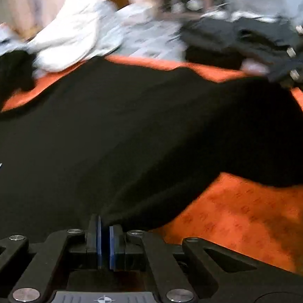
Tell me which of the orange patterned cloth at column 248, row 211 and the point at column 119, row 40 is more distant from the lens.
Farther: the point at column 119, row 40
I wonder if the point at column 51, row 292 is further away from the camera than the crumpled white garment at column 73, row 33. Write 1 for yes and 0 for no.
0
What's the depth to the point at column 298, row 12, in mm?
736 millimetres or so.
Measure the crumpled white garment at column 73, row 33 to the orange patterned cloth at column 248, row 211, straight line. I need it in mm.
The distance is about 747 millimetres.
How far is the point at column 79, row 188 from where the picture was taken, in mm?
Roughly 340 millimetres from the viewpoint.
